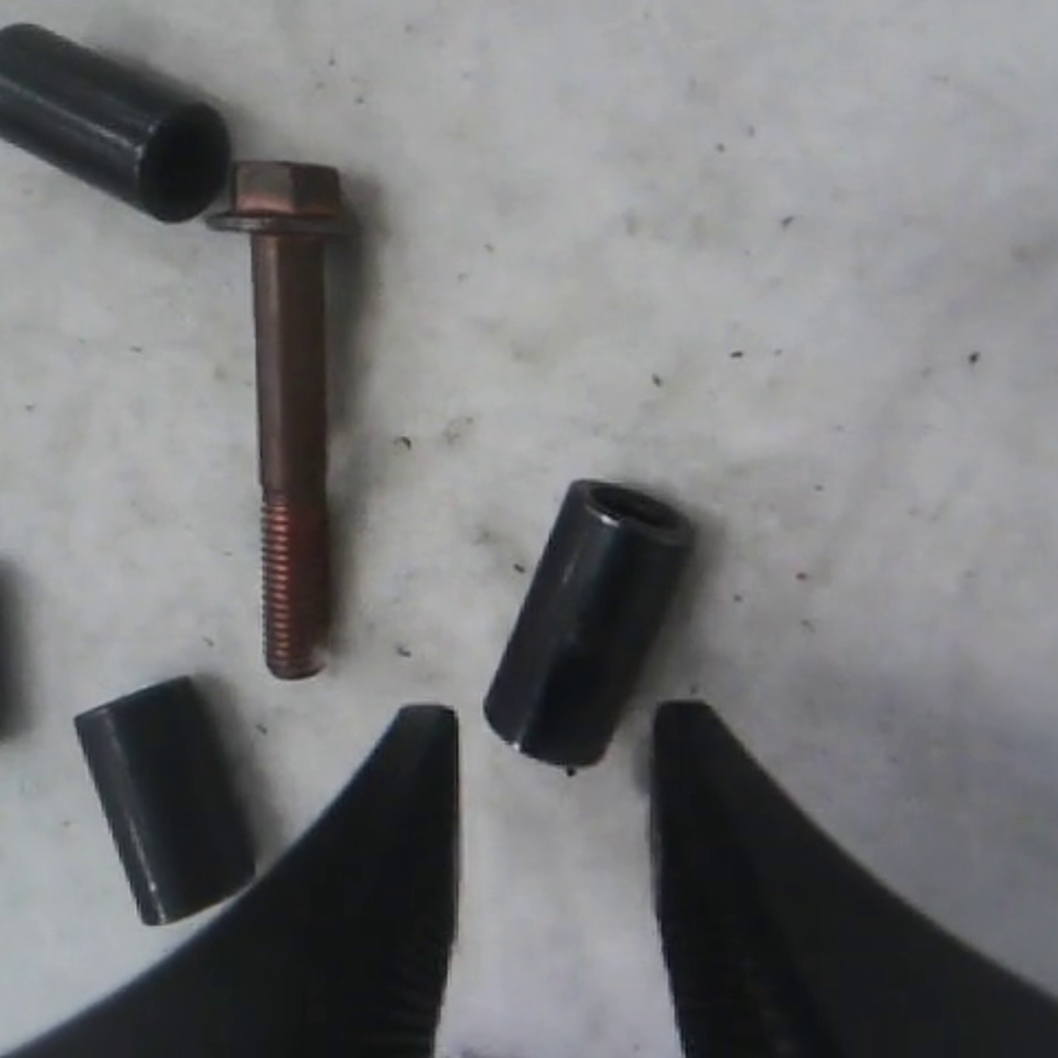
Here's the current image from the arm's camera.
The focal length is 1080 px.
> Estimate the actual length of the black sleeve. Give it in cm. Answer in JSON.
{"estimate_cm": 3.7}
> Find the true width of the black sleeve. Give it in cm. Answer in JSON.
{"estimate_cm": 1.7}
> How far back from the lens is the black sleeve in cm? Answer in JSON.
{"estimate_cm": 13.3}
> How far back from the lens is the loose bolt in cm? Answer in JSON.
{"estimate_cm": 15.0}
